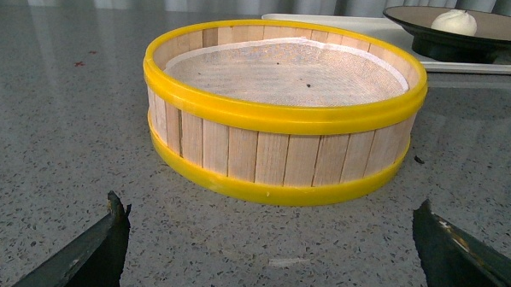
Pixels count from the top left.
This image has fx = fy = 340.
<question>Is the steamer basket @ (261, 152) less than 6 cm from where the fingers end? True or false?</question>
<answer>False</answer>
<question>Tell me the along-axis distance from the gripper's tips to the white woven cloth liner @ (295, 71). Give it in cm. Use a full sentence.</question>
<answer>The fingertips would draw even with the white woven cloth liner @ (295, 71) after a forward move of 25.9 cm.</answer>
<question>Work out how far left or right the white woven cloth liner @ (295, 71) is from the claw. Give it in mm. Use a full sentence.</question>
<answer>Centering the tool tip on the white woven cloth liner @ (295, 71) calls for a sideways translation of 50 mm right.</answer>
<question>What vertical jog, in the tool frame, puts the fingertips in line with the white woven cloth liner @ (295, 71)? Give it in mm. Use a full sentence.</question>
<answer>In the tool frame, the vertical correction needed to align with the white woven cloth liner @ (295, 71) is 35 mm down.</answer>
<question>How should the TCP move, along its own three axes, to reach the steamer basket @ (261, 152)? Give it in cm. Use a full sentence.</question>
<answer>The fingertips will meet the steamer basket @ (261, 152) after a gripper-frame move of 0.5 cm right, 3.0 cm down and 9.1 cm forward.</answer>
